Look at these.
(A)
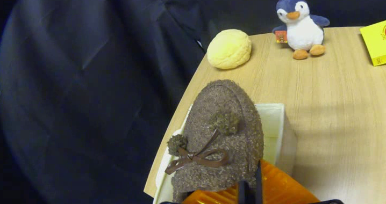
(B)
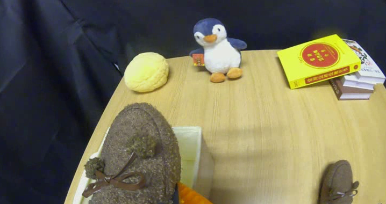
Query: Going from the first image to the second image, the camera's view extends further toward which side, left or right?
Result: Right.
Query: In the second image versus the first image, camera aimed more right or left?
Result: Right.
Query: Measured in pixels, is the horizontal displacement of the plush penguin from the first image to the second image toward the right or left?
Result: Left.
